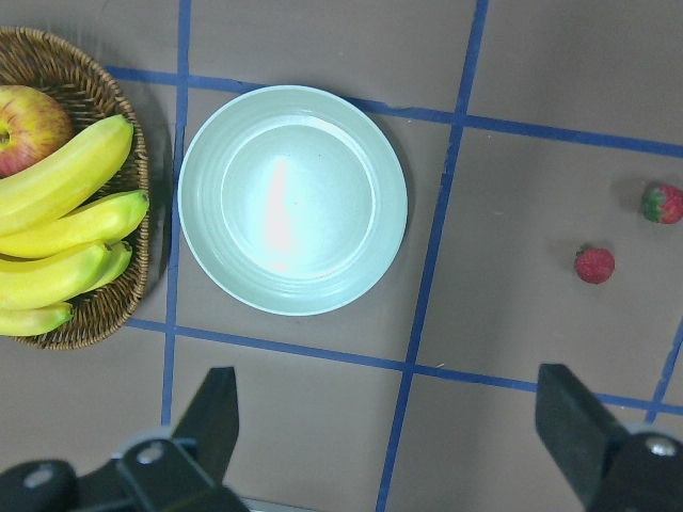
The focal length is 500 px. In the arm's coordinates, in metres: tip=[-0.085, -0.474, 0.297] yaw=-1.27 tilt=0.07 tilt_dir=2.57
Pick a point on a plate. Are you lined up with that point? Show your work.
Plate: at (292, 200)
Going straight down, the gripper lands at: (388, 217)
Error right in the image ≈ -0.083 m
Error up in the image ≈ 0.014 m
Image right, in the arm's axes = (cos(yaw), sin(yaw)) = (cos(-1.27), sin(-1.27)) = (0.296, -0.955)
Image up, in the arm's axes = (-sin(yaw), cos(yaw)) = (0.955, 0.296)
Move = error right · image right + error up · image up = -0.083 · (0.296, -0.955) + 0.014 · (0.955, 0.296) = (-0.011, 0.083) m
Goal = tip + move = (-0.085, -0.474) + (-0.011, 0.083) = (-0.096, -0.391) m
Length of the move = √((-0.011)² + 0.083²) = 0.084 m
Lined up (within 0.02 m)? 0.084 ≥ 0.02, so no
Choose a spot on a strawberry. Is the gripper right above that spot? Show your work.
Strawberry: at (593, 264)
Going straight down, the gripper lands at: (388, 217)
Error right in the image ≈ 0.174 m
Error up in the image ≈ -0.040 m
Image right, in the arm's axes = (cos(yaw), sin(yaw)) = (cos(-1.27), sin(-1.27)) = (0.296, -0.955)
Image up, in the arm's axes = (-sin(yaw), cos(yaw)) = (0.955, 0.296)
Move = error right · image right + error up · image up = 0.174 · (0.296, -0.955) + (-0.040) · (0.955, 0.296) = (0.013, -0.178) m
Goal = tip + move = (-0.085, -0.474) + (0.013, -0.178) = (-0.072, -0.652) m
Length of the move = √(0.013² + (-0.178)²) = 0.178 m
Lined up (within 0.02 m)? 0.178 ≥ 0.02, so no
